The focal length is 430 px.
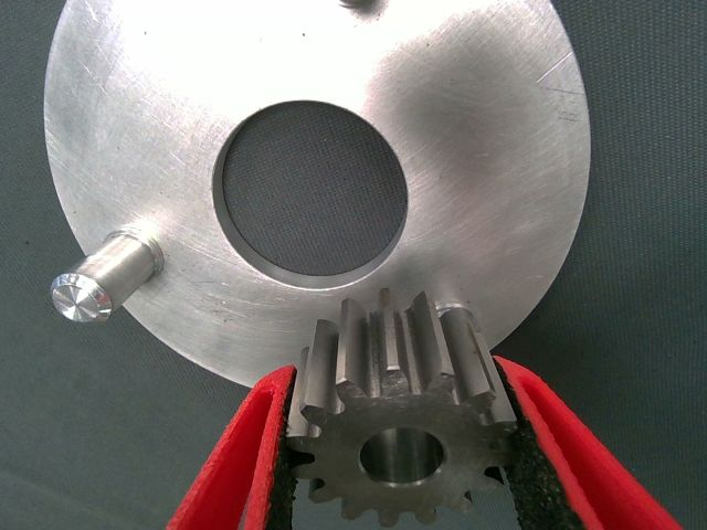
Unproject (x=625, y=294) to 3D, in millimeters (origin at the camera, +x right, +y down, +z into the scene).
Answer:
(78, 6, 122)

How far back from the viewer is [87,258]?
0.331 ft

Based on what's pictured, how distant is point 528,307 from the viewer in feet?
0.388

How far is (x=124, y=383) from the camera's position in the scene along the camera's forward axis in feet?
0.495

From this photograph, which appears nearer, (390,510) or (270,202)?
(390,510)

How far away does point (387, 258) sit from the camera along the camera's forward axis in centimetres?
11.6

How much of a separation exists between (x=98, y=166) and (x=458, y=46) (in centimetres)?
9.2

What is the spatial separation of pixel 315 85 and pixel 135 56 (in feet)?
0.136

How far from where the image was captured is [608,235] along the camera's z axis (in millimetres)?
114

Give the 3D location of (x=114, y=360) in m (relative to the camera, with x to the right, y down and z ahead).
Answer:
(-0.084, 0.030, 0.146)

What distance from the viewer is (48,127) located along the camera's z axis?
0.343ft

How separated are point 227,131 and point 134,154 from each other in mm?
25

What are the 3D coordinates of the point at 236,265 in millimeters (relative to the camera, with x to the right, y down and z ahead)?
(-33, -2, 119)

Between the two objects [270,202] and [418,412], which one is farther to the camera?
[270,202]

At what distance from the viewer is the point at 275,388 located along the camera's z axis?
0.082 meters

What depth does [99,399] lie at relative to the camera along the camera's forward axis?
15.6cm

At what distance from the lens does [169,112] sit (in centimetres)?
10.1

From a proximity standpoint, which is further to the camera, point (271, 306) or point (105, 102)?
point (271, 306)

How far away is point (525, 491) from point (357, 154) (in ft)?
0.270

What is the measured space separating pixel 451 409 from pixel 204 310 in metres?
0.082

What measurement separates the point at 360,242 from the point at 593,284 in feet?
0.223
